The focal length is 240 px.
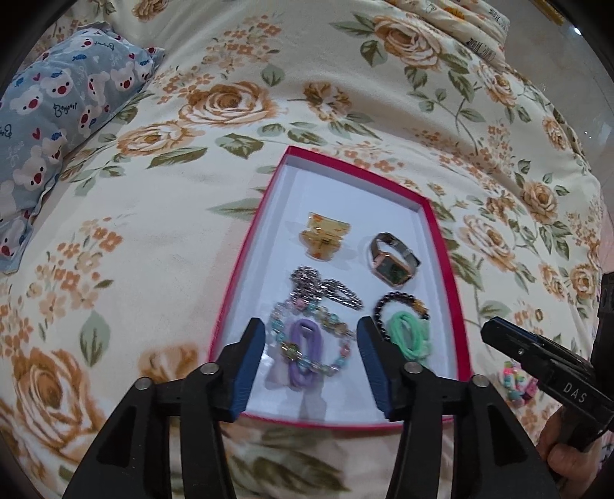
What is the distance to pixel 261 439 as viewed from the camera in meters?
0.129

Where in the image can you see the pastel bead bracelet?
(290,351)

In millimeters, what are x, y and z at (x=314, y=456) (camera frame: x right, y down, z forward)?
(2, 140, 129)

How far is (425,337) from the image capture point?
0.613 ft

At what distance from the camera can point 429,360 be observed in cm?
19.1

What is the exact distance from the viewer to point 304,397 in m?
0.146

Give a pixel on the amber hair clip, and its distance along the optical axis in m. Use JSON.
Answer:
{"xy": [324, 236], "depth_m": 0.211}

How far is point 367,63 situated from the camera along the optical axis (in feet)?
1.099

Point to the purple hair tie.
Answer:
[295, 373]

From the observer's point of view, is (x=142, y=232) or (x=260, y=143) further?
(x=260, y=143)

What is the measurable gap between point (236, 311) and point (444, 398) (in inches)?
5.73

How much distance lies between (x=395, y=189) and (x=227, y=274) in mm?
249

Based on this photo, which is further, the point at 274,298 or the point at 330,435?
the point at 274,298

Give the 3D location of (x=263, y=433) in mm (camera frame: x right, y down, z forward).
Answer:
(-33, 117, 130)

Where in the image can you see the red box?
(246,252)

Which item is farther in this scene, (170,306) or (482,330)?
(170,306)

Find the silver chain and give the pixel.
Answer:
[326,286]

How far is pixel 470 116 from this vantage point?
1.250 feet

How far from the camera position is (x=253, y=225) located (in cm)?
19.2

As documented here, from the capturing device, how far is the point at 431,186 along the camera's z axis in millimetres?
369

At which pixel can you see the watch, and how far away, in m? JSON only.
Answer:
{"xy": [392, 261], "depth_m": 0.217}

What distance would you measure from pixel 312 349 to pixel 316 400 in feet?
0.127

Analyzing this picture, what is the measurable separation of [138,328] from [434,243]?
13.04 inches
